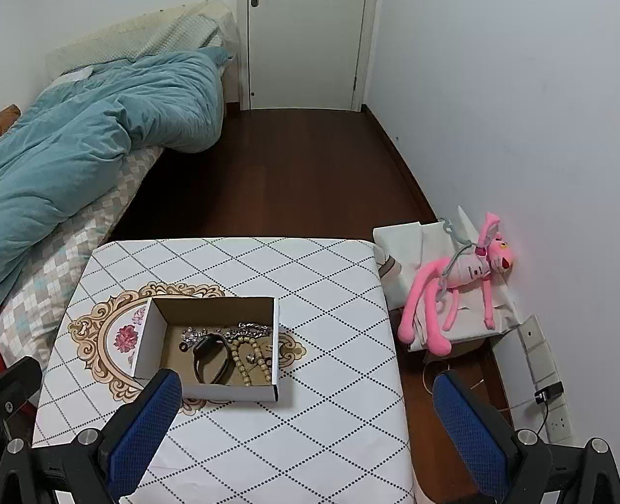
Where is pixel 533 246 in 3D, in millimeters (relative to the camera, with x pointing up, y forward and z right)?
(31, 637, 586)

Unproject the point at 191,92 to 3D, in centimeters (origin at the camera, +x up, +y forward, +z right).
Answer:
(69.6, 109.4, -49.7)

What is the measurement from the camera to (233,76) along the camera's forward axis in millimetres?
1915

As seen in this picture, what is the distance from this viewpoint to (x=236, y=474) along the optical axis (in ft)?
0.924

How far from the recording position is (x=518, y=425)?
599 millimetres

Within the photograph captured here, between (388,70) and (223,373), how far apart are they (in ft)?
6.180

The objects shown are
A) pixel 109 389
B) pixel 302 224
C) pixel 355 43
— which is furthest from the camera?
pixel 355 43

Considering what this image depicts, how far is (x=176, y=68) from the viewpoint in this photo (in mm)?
1171

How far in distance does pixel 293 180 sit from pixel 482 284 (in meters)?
1.020

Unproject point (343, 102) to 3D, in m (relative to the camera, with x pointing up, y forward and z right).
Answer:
(1.186, 2.167, 0.261)

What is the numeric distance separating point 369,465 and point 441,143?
1.184 m

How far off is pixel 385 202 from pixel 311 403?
3.954 ft

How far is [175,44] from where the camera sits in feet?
4.988

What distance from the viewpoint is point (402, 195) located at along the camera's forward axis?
1.466 m

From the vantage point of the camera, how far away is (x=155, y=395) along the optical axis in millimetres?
81

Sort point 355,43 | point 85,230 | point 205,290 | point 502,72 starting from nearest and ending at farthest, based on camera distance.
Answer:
point 205,290 → point 85,230 → point 502,72 → point 355,43

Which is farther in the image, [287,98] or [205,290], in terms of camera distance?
[287,98]

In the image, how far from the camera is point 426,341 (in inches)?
26.11

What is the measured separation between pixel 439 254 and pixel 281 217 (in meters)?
0.674

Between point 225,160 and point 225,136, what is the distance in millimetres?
333

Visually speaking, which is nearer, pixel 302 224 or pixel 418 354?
pixel 418 354

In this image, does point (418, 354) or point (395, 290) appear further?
point (418, 354)

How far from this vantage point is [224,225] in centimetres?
123.6
